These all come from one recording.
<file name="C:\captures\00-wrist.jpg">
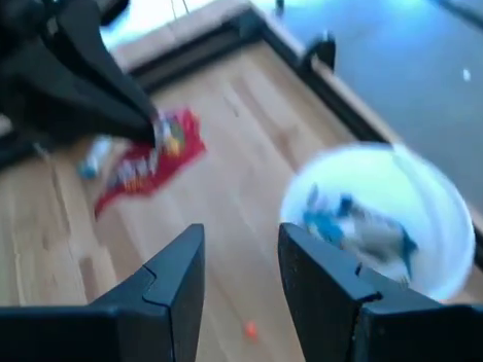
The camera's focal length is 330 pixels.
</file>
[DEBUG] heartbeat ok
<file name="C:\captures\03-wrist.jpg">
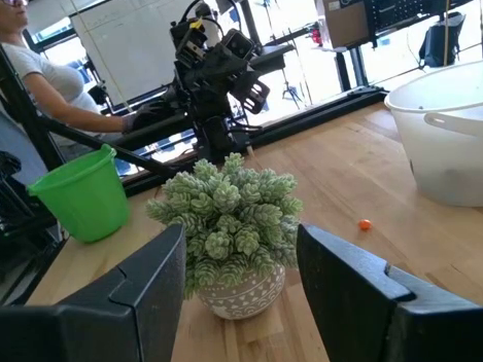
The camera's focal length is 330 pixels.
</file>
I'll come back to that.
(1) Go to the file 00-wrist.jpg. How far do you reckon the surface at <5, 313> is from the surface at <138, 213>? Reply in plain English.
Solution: Close to 17.2 inches.
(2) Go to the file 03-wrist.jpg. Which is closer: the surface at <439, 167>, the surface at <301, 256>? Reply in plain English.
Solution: Should be the surface at <301, 256>.
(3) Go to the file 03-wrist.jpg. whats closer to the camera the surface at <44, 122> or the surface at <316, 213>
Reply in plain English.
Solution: Closer: the surface at <316, 213>
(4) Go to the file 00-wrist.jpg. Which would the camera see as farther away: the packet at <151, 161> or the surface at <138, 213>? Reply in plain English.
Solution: The surface at <138, 213>, I'd say.
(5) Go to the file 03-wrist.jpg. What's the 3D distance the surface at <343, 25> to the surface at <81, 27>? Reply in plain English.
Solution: Close to 94.6 inches.
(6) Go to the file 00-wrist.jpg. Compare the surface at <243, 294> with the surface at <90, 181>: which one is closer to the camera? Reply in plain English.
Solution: The nearer one is the surface at <243, 294>.
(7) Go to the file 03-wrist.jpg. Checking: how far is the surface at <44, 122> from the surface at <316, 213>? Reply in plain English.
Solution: Best guess: 23.1 inches.
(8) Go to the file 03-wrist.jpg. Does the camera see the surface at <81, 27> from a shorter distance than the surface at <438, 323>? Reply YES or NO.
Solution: NO
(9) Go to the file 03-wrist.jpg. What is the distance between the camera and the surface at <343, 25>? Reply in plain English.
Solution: 88.9 inches, roughly.
